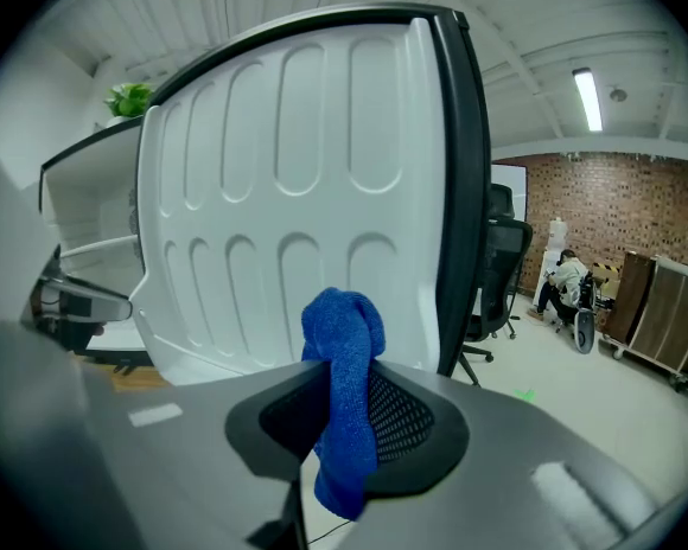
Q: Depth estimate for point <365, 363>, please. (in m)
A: about 0.095 metres
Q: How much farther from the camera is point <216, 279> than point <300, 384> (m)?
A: about 0.104 metres
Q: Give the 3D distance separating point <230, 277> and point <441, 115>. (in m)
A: about 0.241 metres
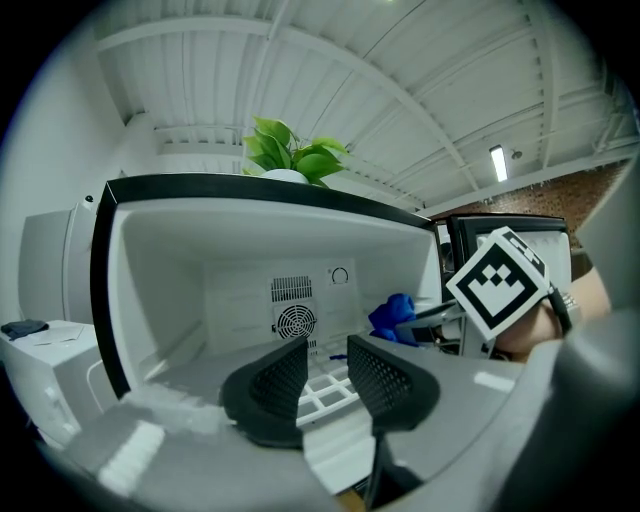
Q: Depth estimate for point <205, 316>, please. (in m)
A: about 0.219 metres
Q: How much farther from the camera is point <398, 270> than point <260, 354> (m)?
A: about 0.213 metres
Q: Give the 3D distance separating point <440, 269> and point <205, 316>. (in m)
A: about 0.420 metres
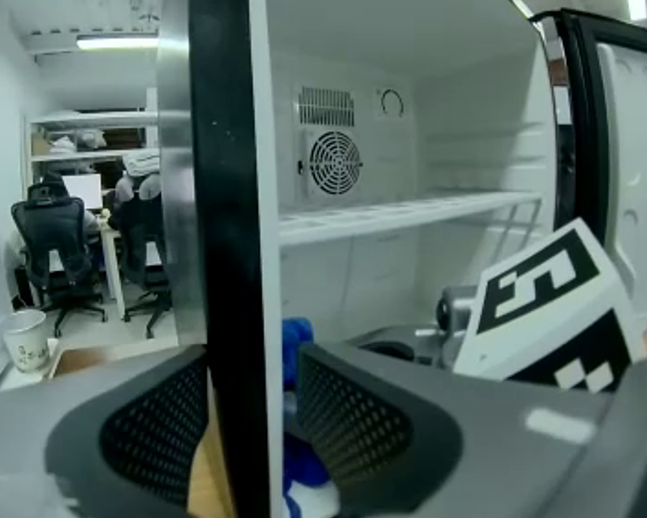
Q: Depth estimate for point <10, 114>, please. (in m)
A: about 1.330 metres
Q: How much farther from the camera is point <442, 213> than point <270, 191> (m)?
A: about 0.083 metres
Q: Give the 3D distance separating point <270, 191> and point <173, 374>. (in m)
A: about 0.070 metres
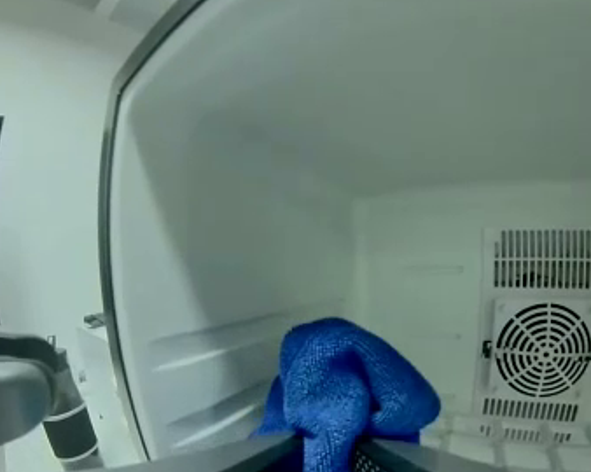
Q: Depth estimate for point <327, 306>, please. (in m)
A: about 0.213 metres
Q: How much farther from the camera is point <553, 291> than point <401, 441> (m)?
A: about 0.073 metres
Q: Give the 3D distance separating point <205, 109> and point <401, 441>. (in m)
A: about 0.157 metres
